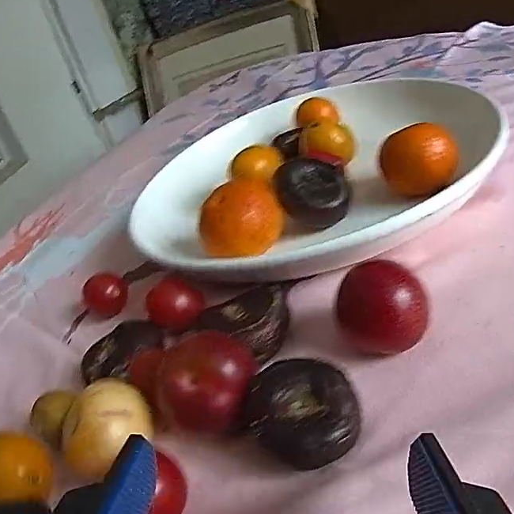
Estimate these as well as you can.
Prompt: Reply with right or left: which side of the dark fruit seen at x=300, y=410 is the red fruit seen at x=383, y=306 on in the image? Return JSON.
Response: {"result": "right"}

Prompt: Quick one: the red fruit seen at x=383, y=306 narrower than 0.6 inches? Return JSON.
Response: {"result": false}

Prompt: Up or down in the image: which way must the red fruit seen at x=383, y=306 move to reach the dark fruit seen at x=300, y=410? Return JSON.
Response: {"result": "down"}

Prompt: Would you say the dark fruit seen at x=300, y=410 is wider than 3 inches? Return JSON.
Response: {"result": false}

